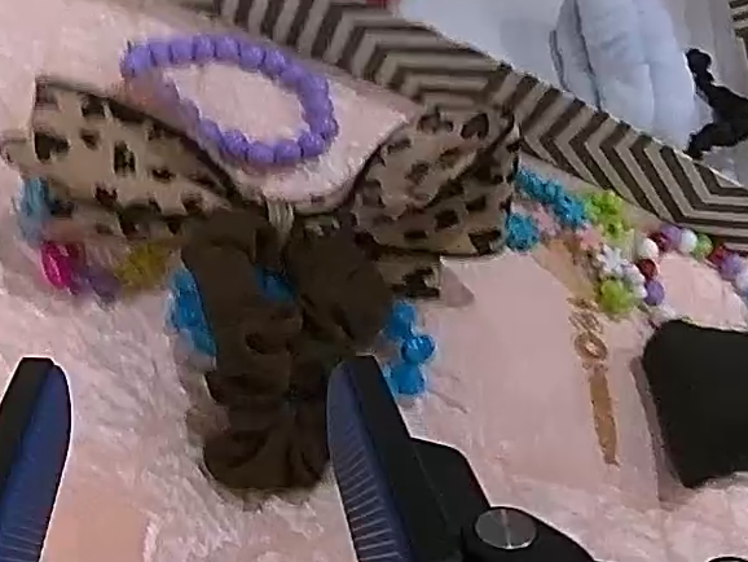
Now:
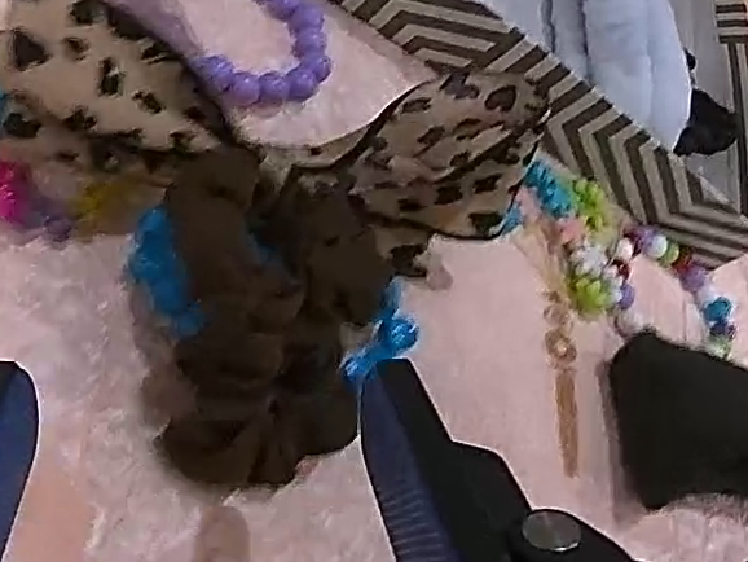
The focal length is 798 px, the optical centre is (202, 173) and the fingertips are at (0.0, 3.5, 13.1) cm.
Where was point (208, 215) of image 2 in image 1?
[216, 262]
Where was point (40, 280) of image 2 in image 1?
[94, 335]
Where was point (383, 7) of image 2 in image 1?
[383, 65]
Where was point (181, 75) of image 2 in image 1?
[185, 148]
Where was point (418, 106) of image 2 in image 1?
[401, 146]
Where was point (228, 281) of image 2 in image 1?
[236, 313]
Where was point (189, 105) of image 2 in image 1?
[197, 173]
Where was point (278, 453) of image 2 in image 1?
[302, 459]
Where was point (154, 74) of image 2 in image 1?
[161, 150]
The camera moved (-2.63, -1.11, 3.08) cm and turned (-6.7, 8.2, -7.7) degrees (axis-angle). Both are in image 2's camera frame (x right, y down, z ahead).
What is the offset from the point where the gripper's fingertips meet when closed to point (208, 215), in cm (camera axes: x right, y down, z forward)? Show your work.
Same point in image 1: (216, 262)
Lens distortion: small
Corrected for the turn = (216, 262) rotated by (6.7, -8.2, 7.7) degrees = (96, 162)
Disparity in x = 96 - 208 = -112 px
Pixels from centre = 96 - 202 = -106 px
Depth = (focal length * move right - pixels from centre * move ahead) / disparity = (798 * (-2.63) - (-106) * 3.08) / (-112) = (-2098.74 - (-326.48)) / (-112) = -1772.26 / (-112) = 15.8 cm
Right of the camera = (x - centre x) * depth / focal length = (208 - 202) * 15.8 / 798 = 0.1 cm
Down from the camera = (y - centre y) * depth / focal length = (215 - 173) * 15.8 / 798 = 0.8 cm
Offset = (right, down, depth) - fingertips = (0.1, 0.8, 15.8) - (0.0, 3.5, 13.1) = (0.1, -2.7, 2.7) cm
Is that point where the fingertips would close? no
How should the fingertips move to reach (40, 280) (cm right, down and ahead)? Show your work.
Same point in image 1: (94, 335)
Lens distortion: small
Corrected for the turn = (94, 335) rotated by (6.7, -8.2, 7.7) degrees = (-38, 220)
Disparity in x = -38 - 40 = -78 px
Pixels from centre = -38 - 202 = -240 px
Depth = (focal length * move right - pixels from centre * move ahead) / disparity = (798 * (-2.63) - (-240) * 3.08) / (-78) = (-2098.74 - (-739.2)) / (-78) = -1359.54 / (-78) = 17.4 cm
Right of the camera = (x - centre x) * depth / focal length = (40 - 202) * 17.4 / 798 = -3.5 cm
Down from the camera = (y - centre y) * depth / focal length = (280 - 173) * 17.4 / 798 = 2.3 cm
Offset = (right, down, depth) - fingertips = (-3.5, 2.3, 17.4) - (0.0, 3.5, 13.1) = (-3.5, -1.2, 4.3) cm
Is that point where the fingertips would close? no
